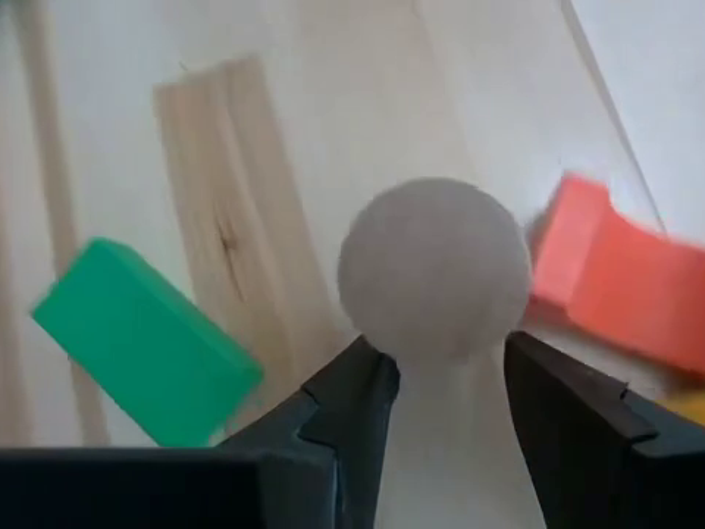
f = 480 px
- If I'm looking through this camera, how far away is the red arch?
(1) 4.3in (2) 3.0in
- 1
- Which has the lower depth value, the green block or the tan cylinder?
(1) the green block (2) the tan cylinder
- 2
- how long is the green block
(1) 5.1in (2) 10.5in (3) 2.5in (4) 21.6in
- 3
